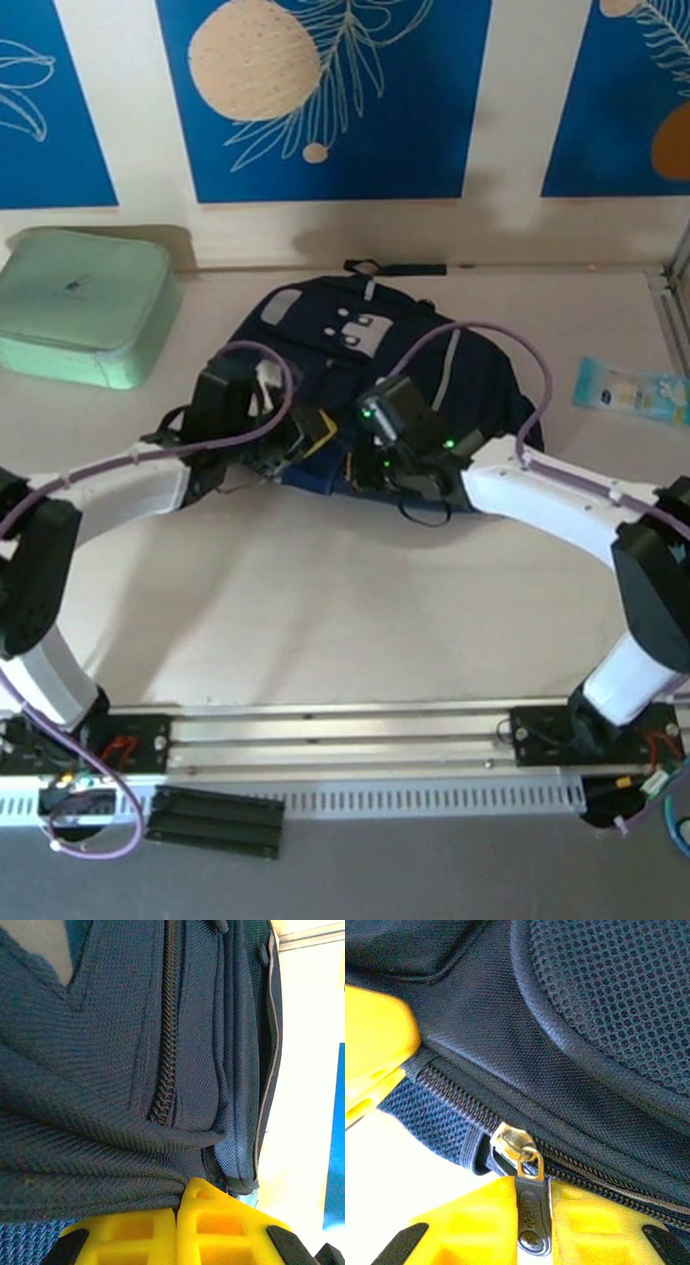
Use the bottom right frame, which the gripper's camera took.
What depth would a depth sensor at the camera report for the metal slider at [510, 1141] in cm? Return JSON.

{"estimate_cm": 8.6}

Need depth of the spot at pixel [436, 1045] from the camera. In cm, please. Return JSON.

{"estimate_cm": 8.9}

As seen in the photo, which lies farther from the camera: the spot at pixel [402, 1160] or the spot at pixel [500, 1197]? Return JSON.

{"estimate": "spot at pixel [402, 1160]"}

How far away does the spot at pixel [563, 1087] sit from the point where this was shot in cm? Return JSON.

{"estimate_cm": 8.4}

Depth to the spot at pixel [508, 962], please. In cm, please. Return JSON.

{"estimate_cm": 9.4}

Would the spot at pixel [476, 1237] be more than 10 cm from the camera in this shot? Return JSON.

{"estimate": false}

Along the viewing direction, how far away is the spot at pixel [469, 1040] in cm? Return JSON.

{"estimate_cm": 8.7}

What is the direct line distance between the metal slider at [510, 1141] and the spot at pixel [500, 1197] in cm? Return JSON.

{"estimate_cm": 1.6}

